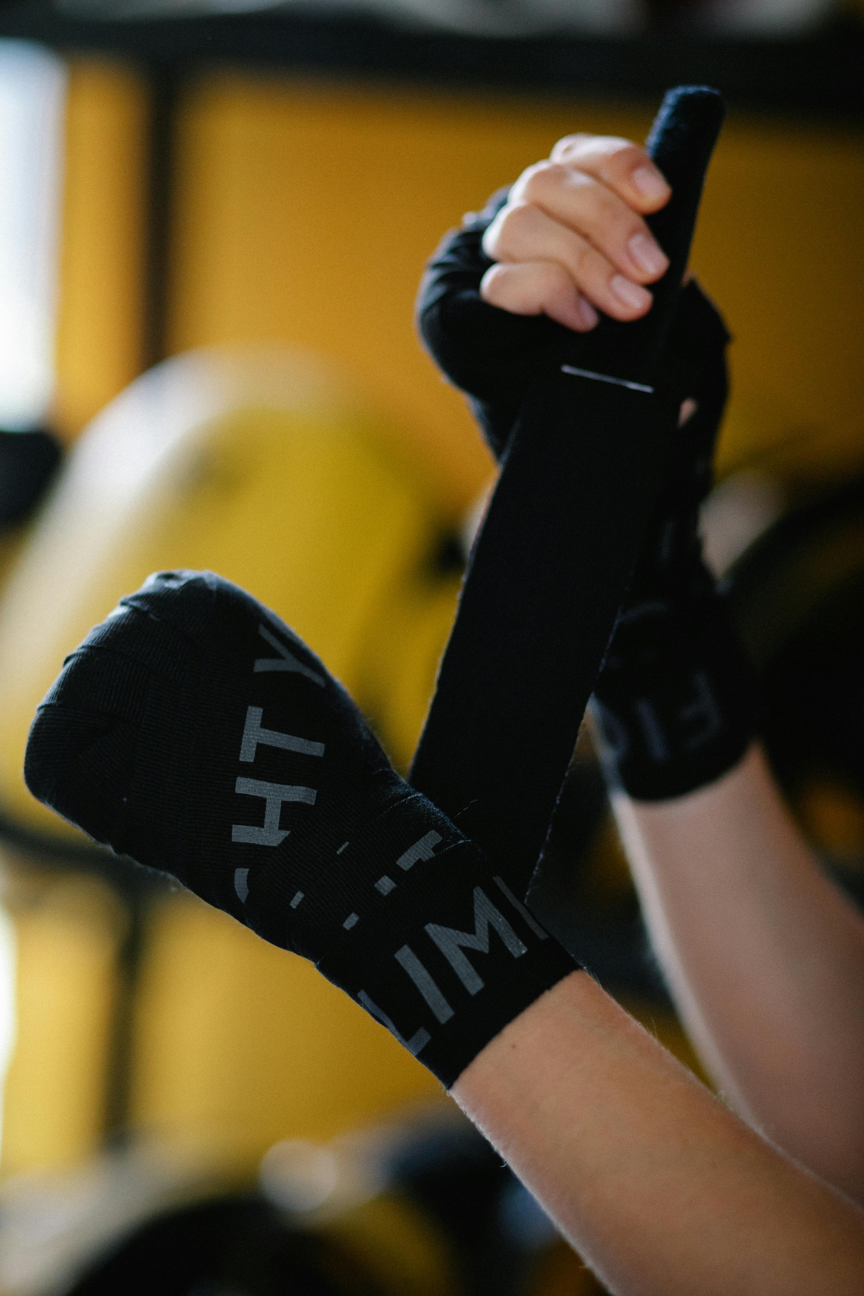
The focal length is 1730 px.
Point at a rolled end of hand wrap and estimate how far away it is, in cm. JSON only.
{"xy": [667, 226], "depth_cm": 55.9}
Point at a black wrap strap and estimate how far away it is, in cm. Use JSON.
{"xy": [560, 547], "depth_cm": 54.0}
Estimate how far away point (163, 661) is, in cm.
50.5
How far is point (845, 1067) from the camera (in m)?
0.64
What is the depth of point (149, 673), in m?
0.51
